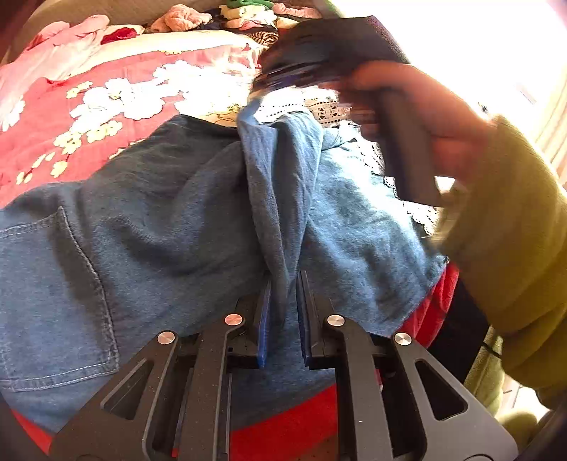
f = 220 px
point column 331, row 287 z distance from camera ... 5.4 in
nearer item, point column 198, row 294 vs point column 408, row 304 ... Point column 198, row 294
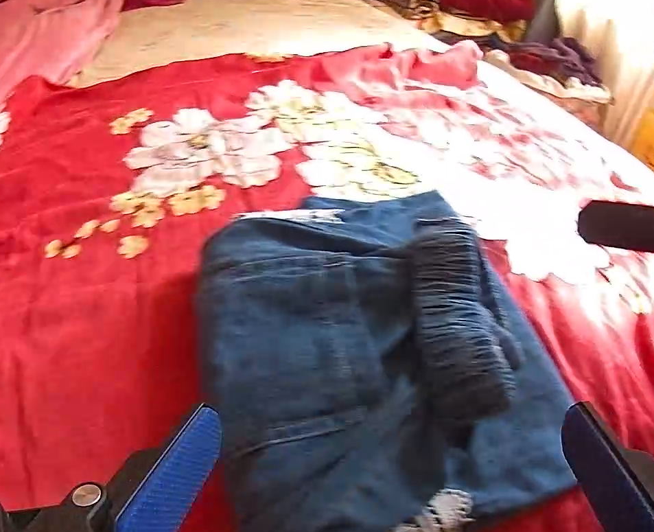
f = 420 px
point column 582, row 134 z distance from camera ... 22.6 in
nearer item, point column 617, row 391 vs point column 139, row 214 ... Point column 617, row 391
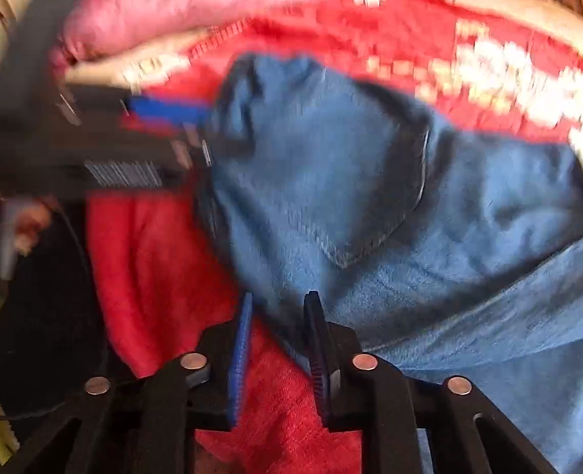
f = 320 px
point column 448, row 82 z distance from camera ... 10.2 in
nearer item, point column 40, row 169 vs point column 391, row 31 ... Point column 40, row 169
